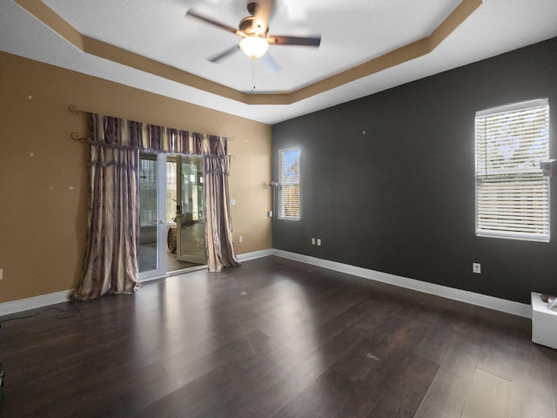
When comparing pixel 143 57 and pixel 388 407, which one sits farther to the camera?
pixel 143 57

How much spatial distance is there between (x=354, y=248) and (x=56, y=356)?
157 inches

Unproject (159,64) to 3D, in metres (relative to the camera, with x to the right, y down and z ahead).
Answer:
(-1.65, -2.01, 3.44)

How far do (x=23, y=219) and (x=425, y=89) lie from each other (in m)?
5.51

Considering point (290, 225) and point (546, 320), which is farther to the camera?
point (290, 225)

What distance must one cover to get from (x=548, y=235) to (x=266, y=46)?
3.58 m

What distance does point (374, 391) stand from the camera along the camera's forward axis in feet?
5.65

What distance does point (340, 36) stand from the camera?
287cm

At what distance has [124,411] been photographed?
5.11ft

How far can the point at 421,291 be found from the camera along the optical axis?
11.6ft

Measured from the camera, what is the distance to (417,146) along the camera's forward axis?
3.60m

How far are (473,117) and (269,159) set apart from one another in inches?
151

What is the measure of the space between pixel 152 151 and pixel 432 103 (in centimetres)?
425

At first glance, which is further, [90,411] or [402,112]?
[402,112]

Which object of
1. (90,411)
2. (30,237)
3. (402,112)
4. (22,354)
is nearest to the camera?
(90,411)

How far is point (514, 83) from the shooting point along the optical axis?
9.28 feet

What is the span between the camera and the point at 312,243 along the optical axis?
16.6 ft

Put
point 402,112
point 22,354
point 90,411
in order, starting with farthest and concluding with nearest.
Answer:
point 402,112 → point 22,354 → point 90,411

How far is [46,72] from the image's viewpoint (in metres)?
3.11

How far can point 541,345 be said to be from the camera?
223cm

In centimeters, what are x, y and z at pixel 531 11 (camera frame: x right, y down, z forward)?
(231, -180, 226)

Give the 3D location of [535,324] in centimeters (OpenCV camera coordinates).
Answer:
(236, 106, 227)

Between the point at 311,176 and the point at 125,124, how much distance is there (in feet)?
10.8
